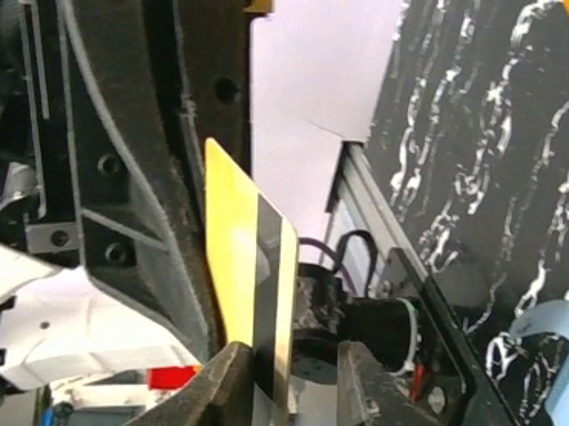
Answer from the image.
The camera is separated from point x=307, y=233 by eight hundred sixty-one millimetres.
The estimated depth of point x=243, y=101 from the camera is two hundred six millimetres.
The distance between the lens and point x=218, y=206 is one hundred sixty-one millimetres.
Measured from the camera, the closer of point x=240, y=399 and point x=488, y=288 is point x=240, y=399.
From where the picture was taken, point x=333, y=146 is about eight hundred five millimetres away.
